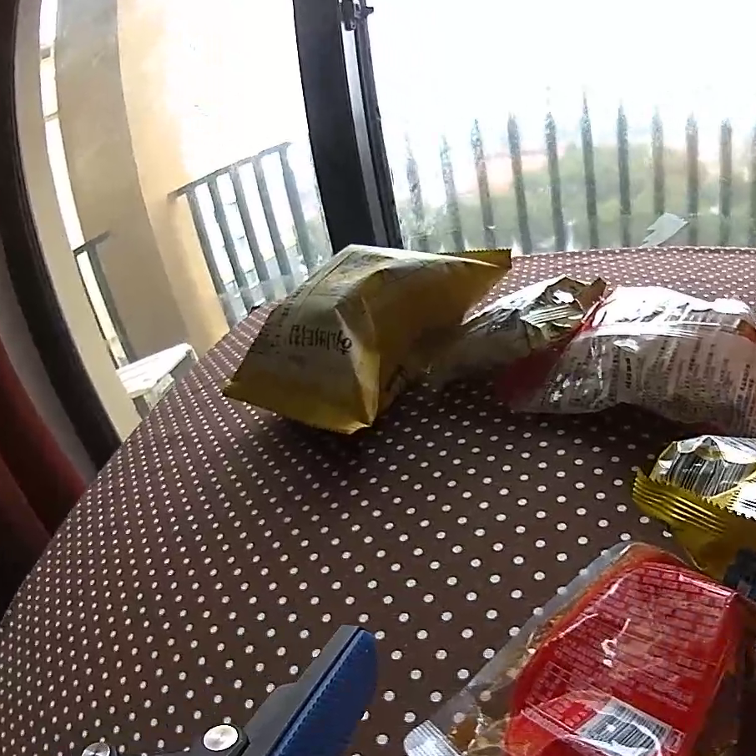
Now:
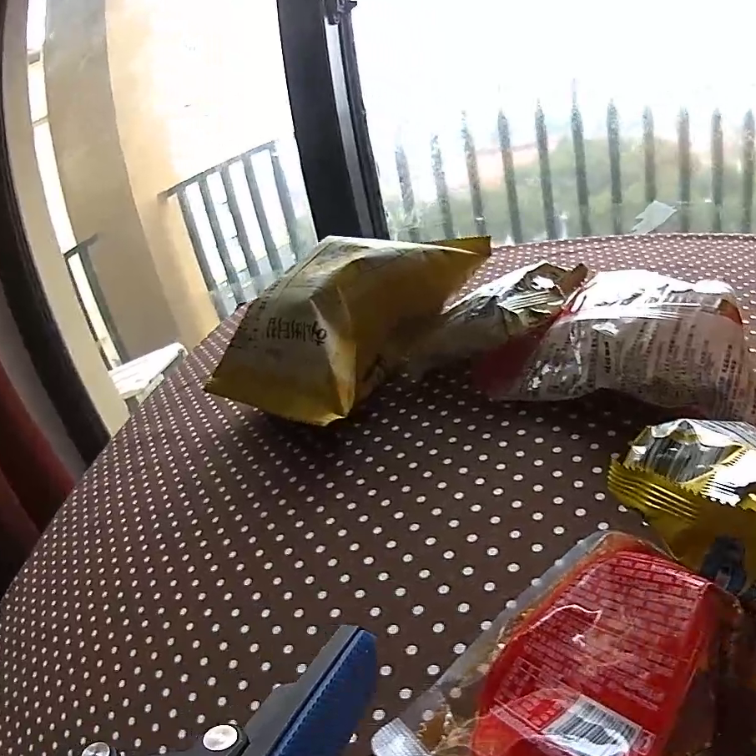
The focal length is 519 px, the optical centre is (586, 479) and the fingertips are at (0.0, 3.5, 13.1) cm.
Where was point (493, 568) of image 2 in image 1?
[520, 576]
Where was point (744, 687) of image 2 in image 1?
out of view
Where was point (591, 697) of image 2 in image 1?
[621, 699]
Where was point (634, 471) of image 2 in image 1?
[660, 485]
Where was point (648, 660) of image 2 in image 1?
[677, 664]
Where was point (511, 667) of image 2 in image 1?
[542, 672]
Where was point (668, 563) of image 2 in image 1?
[694, 574]
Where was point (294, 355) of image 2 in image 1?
[318, 363]
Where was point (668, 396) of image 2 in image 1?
[688, 412]
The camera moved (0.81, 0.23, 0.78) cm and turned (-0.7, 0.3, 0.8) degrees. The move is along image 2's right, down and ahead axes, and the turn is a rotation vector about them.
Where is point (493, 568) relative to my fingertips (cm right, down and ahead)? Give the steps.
Match in image 1: (520, 576)
Lens distortion: small
With the camera's turn undone = (520, 576) rotated by (0.7, -0.3, -0.8) degrees = (519, 570)
Parallax in x = 519 - 493 = 26 px
Pixels from centre = 519 - 586 = -67 px
Depth = (focal length * move right - pixels from centre * move ahead) / parallax = (519 * 0.81 - (-67) * 0.78) / 26 = (420.39 - (-52.26)) / 26 = 472.65 / 26 = 18.2 cm
Right of the camera = (x - centre x) * depth / focal length = (493 - 586) * 18.2 / 519 = -3.3 cm
Down from the camera = (y - centre y) * depth / focal length = (568 - 479) * 18.2 / 519 = 3.1 cm
Offset = (right, down, depth) - fingertips = (-3.3, 3.1, 18.2) - (0.0, 3.5, 13.1) = (-3.3, -0.4, 5.1) cm
If I closed now, would that point be between the fingertips? no
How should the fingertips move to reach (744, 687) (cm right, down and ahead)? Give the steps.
Match in image 1: out of view, so can't triangulate
Estimated depth: about 11.4 cm
Right of the camera: about 3.8 cm
Down from the camera: about 5.0 cm
Offset = (right, down, depth) - fingertips = (3.8, 5.0, 11.4) - (0.0, 3.5, 13.1) = (3.8, 1.5, -1.7) cm
If I closed now, would that point be between the fingertips? maybe
